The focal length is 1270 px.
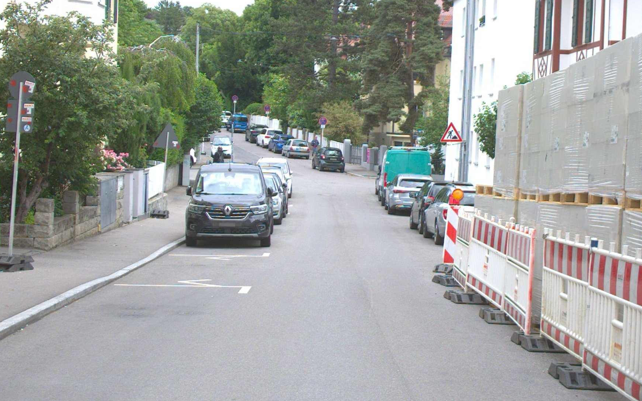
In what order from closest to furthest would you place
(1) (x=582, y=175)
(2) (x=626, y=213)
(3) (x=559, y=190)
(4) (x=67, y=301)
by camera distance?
(2) (x=626, y=213) < (1) (x=582, y=175) < (3) (x=559, y=190) < (4) (x=67, y=301)

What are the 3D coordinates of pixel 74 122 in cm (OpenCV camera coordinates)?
(-432, -136, 2220)

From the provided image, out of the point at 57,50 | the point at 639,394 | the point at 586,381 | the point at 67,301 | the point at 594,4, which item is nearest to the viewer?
the point at 639,394

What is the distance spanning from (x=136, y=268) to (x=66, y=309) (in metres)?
5.89

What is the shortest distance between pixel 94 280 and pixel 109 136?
6155 millimetres

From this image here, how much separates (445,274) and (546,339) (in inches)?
345

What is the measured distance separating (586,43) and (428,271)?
45.3 ft

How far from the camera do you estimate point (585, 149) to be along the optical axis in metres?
11.9

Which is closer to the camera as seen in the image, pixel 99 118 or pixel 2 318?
pixel 2 318

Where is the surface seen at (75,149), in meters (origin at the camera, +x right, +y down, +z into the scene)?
(-4.78, -0.99, 24.65)

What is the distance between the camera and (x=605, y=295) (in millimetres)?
9229

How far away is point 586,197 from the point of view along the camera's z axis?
11883 mm

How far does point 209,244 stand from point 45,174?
4.08m

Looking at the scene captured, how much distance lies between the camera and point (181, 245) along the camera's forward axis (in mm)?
26134

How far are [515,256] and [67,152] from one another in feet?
38.6

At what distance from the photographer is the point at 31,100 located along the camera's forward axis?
2221 centimetres

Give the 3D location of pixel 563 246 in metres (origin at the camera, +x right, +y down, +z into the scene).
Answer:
(2.16, 0.40, 11.28)

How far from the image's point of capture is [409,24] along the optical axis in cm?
7960

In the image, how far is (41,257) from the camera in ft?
69.2

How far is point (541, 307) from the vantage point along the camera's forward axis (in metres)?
11.9

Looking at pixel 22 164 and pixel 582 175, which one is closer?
pixel 582 175

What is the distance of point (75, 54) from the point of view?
73.7 feet

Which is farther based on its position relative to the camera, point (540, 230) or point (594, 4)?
point (594, 4)
